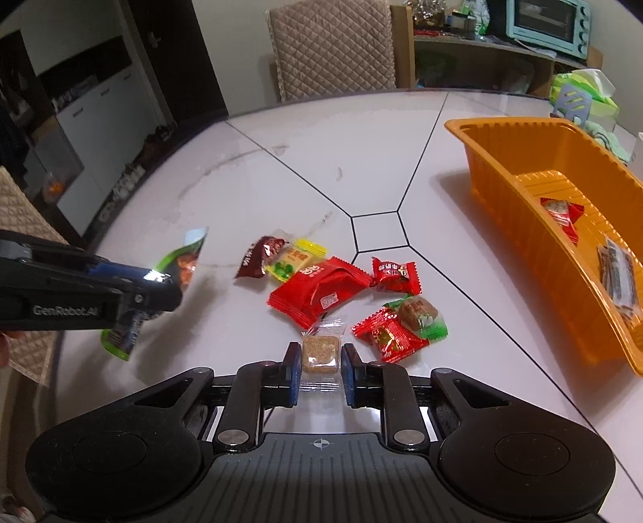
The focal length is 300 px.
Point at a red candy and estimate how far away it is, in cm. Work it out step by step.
Position in the image: (394, 276)
Endpoints: (394, 292), (398, 264)
Span in pixels = √((398 − 394)² + (292 − 264)²) = 28 px
Real span ≈ 2.0 cm
Depth = focal length × real span ÷ span in pixels = 300 × 2.0 ÷ 28 = 21.4 cm
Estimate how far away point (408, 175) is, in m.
0.31
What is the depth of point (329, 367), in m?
0.13
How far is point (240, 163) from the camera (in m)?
0.38
